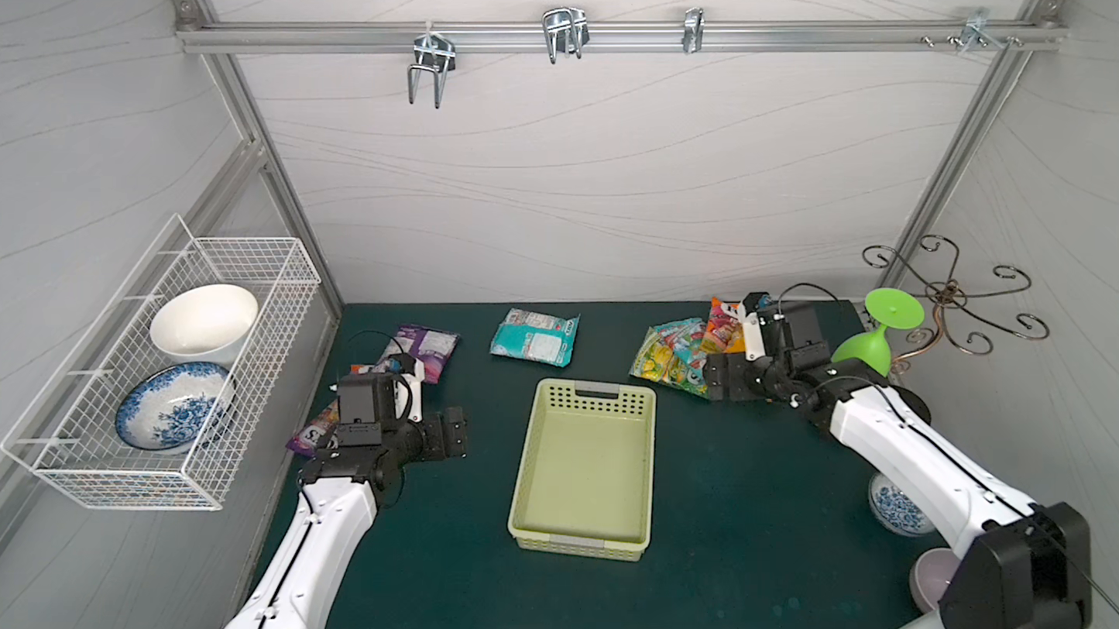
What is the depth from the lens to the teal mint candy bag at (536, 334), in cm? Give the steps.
Actual span: about 17.2 cm
Opposite edges: (496, 328), (575, 341)
Apparent span = sqrt((575 - 496)^2 + (341 - 328)^2) = 80 px
Focal length: about 570 px
Depth = focal length * actual span / apparent span = 570 * 17.2 / 80 = 122.5 cm
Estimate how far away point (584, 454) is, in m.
1.03
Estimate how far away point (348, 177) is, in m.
1.02
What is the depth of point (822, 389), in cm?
59.7
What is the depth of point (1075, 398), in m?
0.78
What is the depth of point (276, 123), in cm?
94.6
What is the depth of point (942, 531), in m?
0.50
